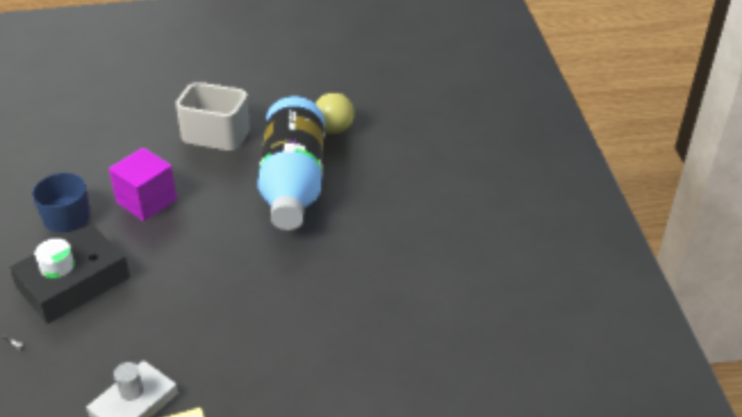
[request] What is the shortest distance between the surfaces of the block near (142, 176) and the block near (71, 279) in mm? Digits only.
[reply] 50
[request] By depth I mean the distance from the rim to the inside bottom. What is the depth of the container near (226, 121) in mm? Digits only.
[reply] 41
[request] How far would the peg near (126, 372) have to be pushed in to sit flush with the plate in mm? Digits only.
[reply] 24
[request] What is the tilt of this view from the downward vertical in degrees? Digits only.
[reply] 48
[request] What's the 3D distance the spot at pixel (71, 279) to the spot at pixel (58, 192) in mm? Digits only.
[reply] 141
